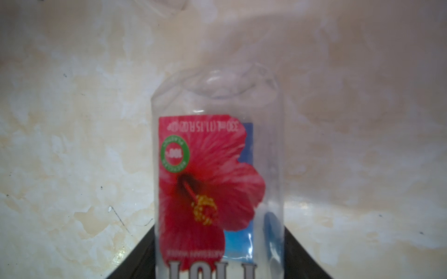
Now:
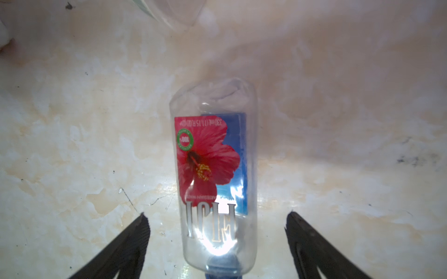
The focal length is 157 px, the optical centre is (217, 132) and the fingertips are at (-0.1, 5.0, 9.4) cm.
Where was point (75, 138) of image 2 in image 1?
[58, 150]
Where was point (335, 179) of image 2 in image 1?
[373, 200]
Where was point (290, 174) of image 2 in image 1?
[312, 193]
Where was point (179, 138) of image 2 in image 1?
[165, 151]
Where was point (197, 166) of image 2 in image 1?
[194, 200]
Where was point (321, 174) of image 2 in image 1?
[354, 193]
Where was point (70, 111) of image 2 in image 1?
[50, 120]
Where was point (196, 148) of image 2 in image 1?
[194, 168]
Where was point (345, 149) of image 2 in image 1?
[386, 161]
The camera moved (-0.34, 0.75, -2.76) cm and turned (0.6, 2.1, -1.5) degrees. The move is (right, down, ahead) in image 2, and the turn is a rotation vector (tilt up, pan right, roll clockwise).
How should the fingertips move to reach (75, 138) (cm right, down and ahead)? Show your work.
Same point in image 1: (58, 150)
Lens distortion: small
Corrected for the turn = (58, 150) rotated by (-0.6, -2.1, 1.5) degrees = (45, 148)
Parallax in x = 45 - 75 = -30 px
Pixels from centre = 45 - 217 = -172 px
Depth = (focal length · move right - pixels from centre · move ahead) / parallax = (157 · (-0.34) - (-172) · (-2.76)) / (-30) = (-53.38 - 474.72) / (-30) = -528.1 / (-30) = 17.6 cm
Right of the camera = (x - centre x) · depth / focal length = (75 - 217) · 17.6 / 157 = -15.9 cm
Down from the camera = (y - centre y) · depth / focal length = (138 - 132) · 17.6 / 157 = 0.7 cm
Offset = (right, down, depth) - fingertips = (-15.9, 0.7, 17.6) - (-0.1, 5.0, 9.4) = (-15.8, -4.3, 8.2) cm
Would closing now pinch that exact spot? no
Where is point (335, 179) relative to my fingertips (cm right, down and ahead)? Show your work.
Same point in image 1: (373, 200)
Lens distortion: small
Corrected for the turn = (373, 200) rotated by (-0.6, -2.1, 1.5) degrees = (361, 203)
Parallax in x = 361 - 335 = 26 px
Pixels from centre = 361 - 217 = 144 px
Depth = (focal length · move right - pixels from centre · move ahead) / parallax = (157 · (-0.34) - 144 · (-2.76)) / 26 = (-53.38 - (-397.44)) / 26 = 344.06 / 26 = 13.2 cm
Right of the camera ≈ 10.0 cm
Down from the camera ≈ 3.8 cm
Offset = (right, down, depth) - fingertips = (10.0, 3.8, 13.2) - (-0.1, 5.0, 9.4) = (10.1, -1.2, 3.8) cm
Would closing now pinch that exact spot? no
